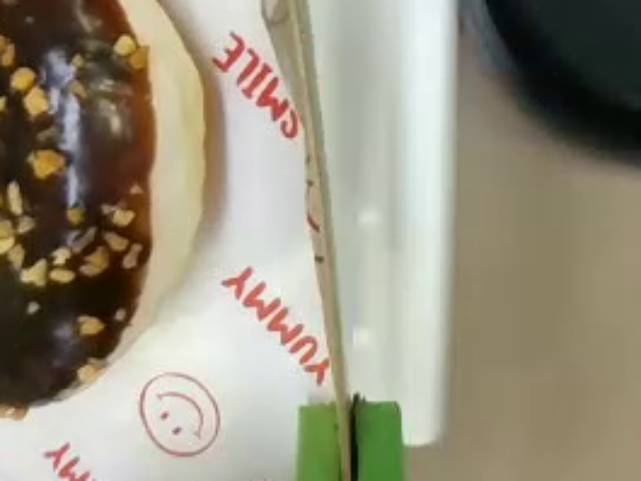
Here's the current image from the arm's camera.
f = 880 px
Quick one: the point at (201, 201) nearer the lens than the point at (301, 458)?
No.
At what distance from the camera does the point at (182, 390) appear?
Roughly 6.3 inches.
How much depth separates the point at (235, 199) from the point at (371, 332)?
Roughly 3.3 inches.
